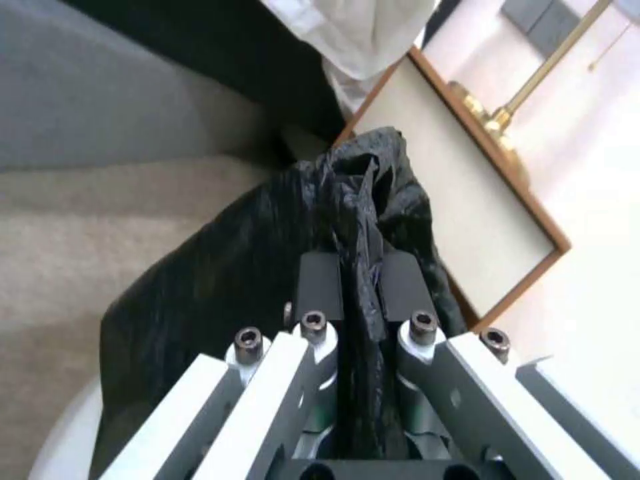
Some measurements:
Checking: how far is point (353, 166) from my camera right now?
13.8 centimetres.
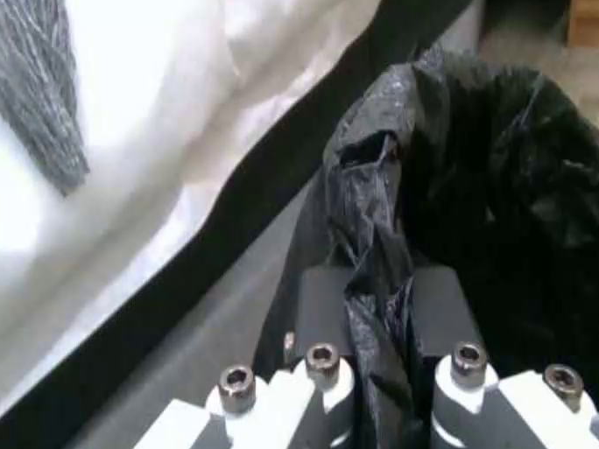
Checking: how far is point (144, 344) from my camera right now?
34.3 centimetres.
